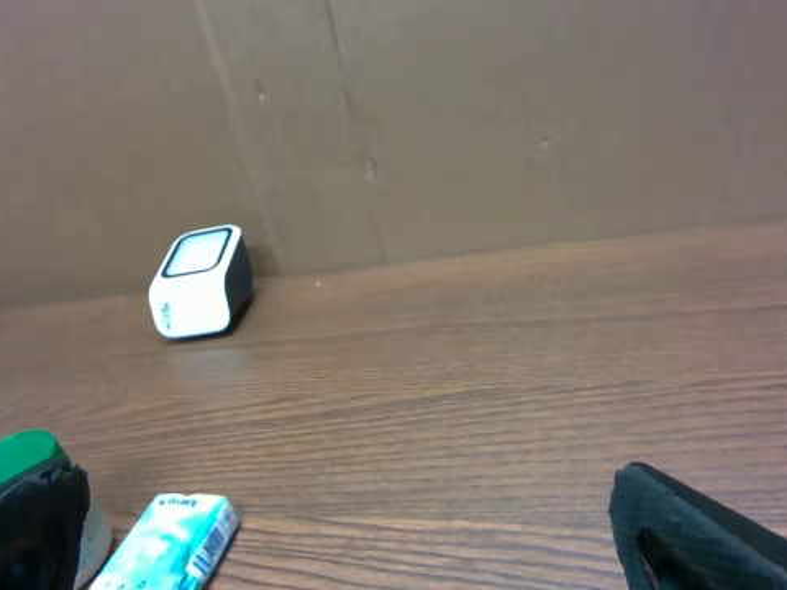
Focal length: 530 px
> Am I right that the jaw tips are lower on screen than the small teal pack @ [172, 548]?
no
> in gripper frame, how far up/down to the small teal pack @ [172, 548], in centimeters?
18.1 centimeters down
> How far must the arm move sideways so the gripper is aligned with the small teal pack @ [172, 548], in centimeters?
10.5 centimeters to the left
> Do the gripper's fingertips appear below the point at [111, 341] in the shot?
yes
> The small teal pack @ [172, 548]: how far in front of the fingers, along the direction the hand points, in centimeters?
13.7 centimeters
